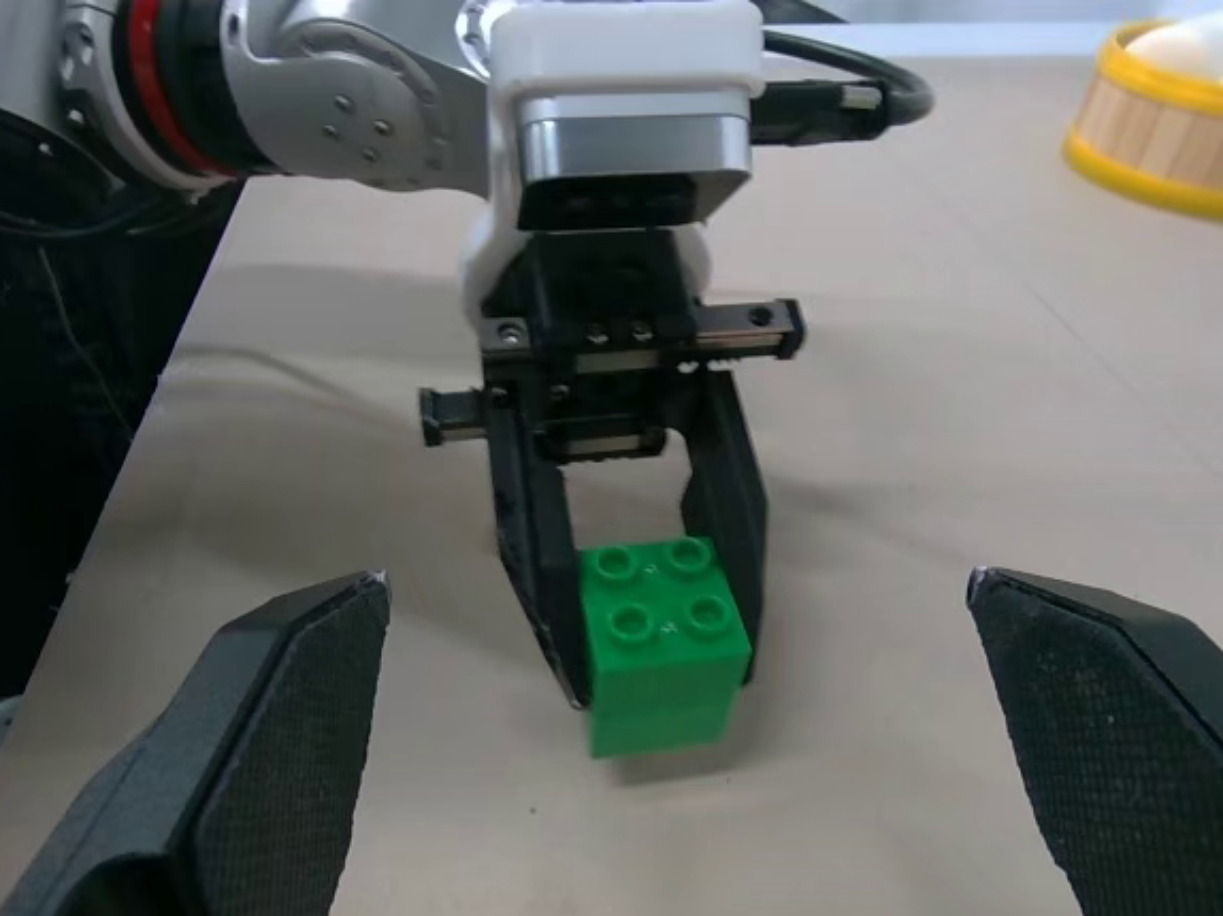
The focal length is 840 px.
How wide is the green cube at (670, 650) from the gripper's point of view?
Something like 33 mm.

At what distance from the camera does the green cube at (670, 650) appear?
Approximately 179 mm.

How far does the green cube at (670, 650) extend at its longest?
I'd say 48 mm.

